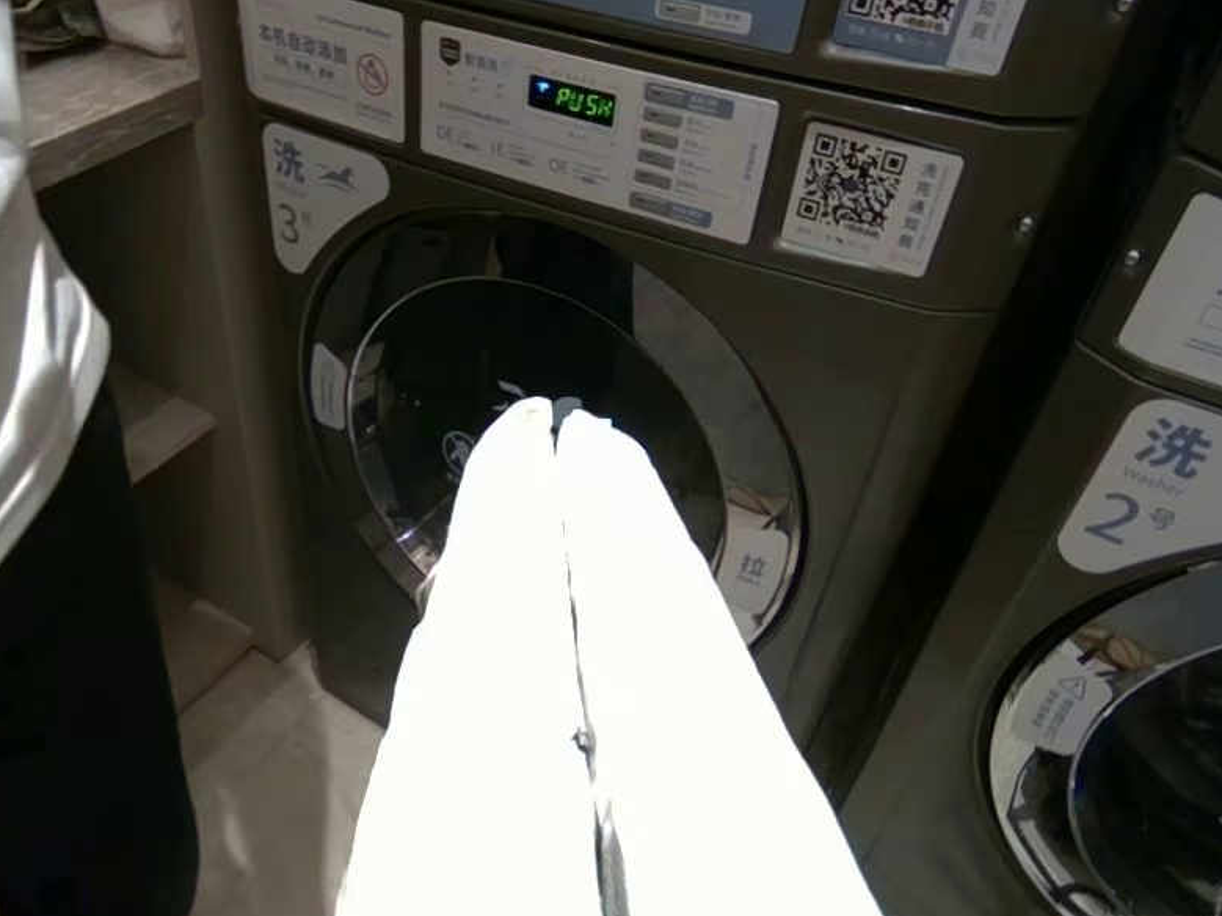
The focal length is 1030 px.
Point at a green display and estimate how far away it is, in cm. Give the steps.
Location: (560, 98)
Edge pixels: (531, 90), (613, 111)
Span in pixels = √((613 − 531)² + (111 − 90)²) = 85 px
Physical span ≈ 6.6 cm
Depth = focal length × physical span / span in pixels = 1030 × 6.6 / 85 = 80.0 cm
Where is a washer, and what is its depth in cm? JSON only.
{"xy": [1153, 816], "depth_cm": 85.2}
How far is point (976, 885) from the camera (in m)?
1.004
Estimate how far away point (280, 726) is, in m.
1.516
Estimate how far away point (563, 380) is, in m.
0.943
